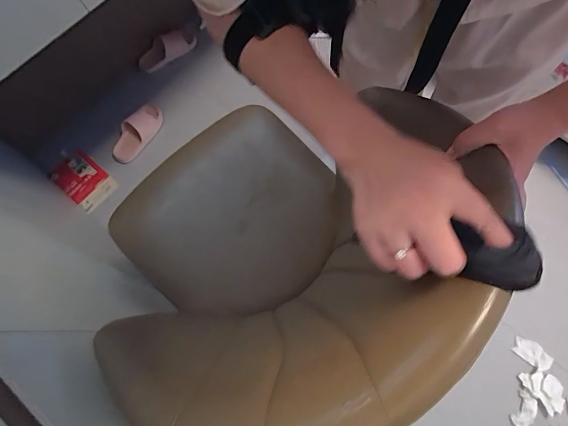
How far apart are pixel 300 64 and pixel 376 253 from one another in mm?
172

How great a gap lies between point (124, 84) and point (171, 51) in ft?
1.031

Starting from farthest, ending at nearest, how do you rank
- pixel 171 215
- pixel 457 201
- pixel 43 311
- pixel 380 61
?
1. pixel 43 311
2. pixel 171 215
3. pixel 380 61
4. pixel 457 201

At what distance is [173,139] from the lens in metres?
1.436

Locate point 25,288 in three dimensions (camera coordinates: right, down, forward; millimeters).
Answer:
(-790, 240, 1086)

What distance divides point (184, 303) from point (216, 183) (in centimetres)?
28.3

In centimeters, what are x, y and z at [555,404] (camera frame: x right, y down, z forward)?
(82.6, 58.3, 91.0)

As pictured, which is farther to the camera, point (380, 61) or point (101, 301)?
point (101, 301)

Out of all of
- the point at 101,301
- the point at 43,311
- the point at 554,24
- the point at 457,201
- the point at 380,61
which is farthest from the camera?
the point at 101,301

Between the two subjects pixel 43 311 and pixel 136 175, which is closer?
pixel 43 311

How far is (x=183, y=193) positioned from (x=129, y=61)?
1.052 meters

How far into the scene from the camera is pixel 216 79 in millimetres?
1495

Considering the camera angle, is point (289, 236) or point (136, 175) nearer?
point (289, 236)

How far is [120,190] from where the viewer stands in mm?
1361

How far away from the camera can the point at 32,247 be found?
1.136 meters

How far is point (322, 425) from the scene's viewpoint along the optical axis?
0.721 feet

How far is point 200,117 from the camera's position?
147.4 centimetres

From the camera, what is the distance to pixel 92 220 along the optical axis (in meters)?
1.323

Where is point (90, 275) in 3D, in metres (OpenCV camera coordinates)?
(-0.741, 0.250, 1.340)

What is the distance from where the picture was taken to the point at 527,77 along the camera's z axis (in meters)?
0.474

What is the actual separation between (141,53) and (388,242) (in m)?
1.612

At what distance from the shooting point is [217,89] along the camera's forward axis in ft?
4.915

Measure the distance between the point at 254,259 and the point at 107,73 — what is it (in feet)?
4.258
